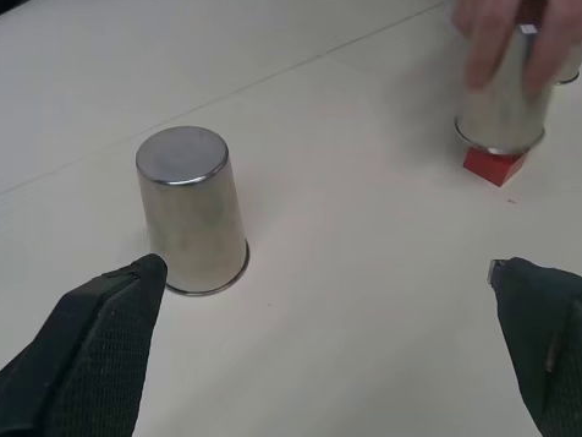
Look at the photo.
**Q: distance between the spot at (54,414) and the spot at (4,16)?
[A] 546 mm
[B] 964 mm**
A

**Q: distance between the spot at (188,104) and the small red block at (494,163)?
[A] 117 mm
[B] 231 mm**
B

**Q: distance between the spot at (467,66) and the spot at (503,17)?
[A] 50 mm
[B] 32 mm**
B

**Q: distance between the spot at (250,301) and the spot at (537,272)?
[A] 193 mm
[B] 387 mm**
A

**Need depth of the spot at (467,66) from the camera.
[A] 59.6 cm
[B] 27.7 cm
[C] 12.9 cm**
B

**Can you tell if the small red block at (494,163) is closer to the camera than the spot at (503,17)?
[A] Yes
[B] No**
B

